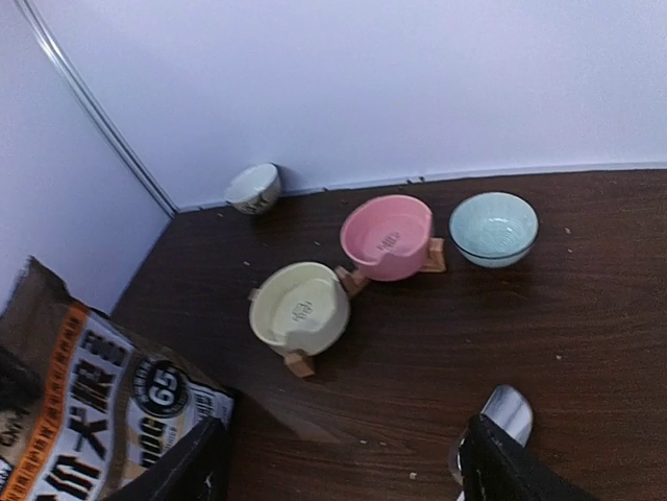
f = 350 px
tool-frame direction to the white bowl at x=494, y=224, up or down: down
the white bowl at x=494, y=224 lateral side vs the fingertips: right
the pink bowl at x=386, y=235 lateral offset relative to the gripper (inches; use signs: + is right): 2.5
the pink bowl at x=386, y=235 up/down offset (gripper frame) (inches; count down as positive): 3.8
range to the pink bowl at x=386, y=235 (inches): 19.7
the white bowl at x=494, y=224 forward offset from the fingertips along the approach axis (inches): 13.6
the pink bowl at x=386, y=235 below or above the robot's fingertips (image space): above
